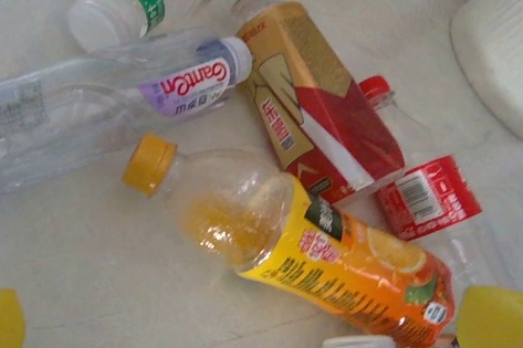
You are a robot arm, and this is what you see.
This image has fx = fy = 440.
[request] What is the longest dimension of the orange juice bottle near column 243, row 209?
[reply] About 20.0 cm
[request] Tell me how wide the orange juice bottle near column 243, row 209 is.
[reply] About 5.3 cm
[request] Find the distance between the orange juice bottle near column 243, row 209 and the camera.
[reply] About 21.8 cm
